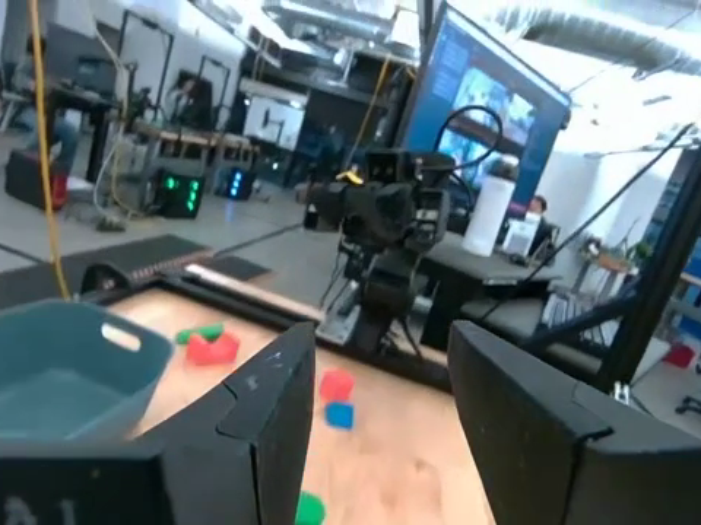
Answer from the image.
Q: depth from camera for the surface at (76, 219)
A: 3.71 m
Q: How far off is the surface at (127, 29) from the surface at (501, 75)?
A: 4.94 m
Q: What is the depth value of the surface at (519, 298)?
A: 1.29 m
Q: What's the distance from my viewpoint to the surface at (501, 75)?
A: 1.25 m
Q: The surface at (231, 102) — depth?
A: 5.44 m
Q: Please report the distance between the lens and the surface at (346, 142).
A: 5.51 m
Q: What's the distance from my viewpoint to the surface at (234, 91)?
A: 5.45 m
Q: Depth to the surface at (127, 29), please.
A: 4.88 m
